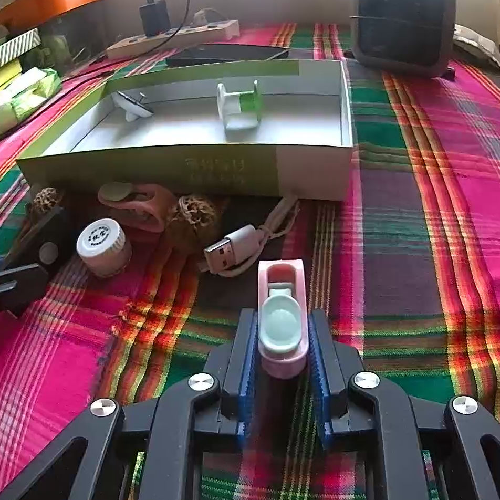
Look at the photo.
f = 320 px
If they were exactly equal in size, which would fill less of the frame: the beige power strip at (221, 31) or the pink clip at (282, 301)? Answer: the beige power strip
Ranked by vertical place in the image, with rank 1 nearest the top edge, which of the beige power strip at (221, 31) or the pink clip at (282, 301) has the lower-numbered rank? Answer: the beige power strip
